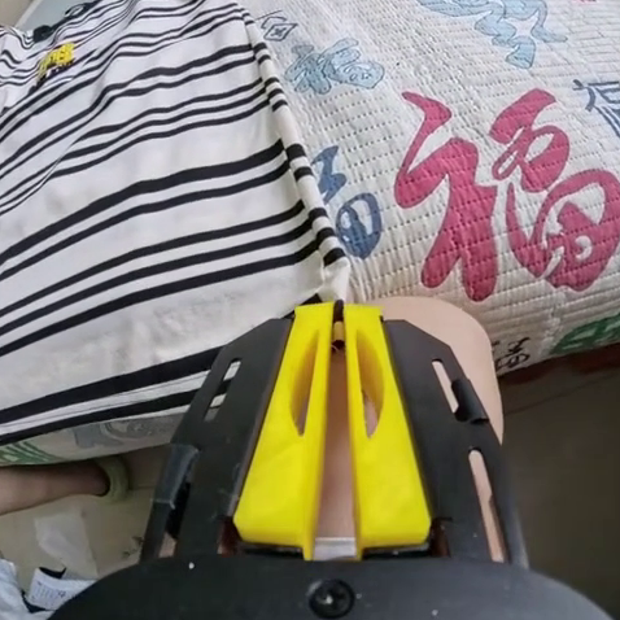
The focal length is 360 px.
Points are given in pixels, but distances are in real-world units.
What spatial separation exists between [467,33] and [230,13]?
0.24m

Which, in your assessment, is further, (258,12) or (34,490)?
(34,490)

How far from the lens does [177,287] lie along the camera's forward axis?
0.770 feet

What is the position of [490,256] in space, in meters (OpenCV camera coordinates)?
(0.121, -0.037, 0.227)

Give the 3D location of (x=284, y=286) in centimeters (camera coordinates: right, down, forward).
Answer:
(-1.6, -1.5, 23.1)

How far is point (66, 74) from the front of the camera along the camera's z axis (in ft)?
1.15

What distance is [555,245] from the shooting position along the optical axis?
0.22 metres

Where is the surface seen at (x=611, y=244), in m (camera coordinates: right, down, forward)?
(0.224, -0.051, 0.213)

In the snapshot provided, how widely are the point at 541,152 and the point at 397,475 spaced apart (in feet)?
0.90

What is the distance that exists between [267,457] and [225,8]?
44.5cm

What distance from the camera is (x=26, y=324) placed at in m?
0.25

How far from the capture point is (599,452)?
57.1 centimetres

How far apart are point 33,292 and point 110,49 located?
29.3 centimetres

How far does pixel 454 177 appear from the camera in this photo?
234mm

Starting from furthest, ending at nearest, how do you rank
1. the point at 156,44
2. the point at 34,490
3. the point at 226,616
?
the point at 34,490 → the point at 156,44 → the point at 226,616

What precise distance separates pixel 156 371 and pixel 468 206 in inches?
9.38

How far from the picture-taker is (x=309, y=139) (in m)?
0.26

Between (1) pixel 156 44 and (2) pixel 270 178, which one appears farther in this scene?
(1) pixel 156 44

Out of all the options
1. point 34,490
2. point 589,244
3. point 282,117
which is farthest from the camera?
point 34,490

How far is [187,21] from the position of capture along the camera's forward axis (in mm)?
331

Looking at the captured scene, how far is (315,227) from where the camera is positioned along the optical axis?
0.23 metres

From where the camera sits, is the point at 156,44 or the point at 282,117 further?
the point at 156,44

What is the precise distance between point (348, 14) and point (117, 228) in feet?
0.99
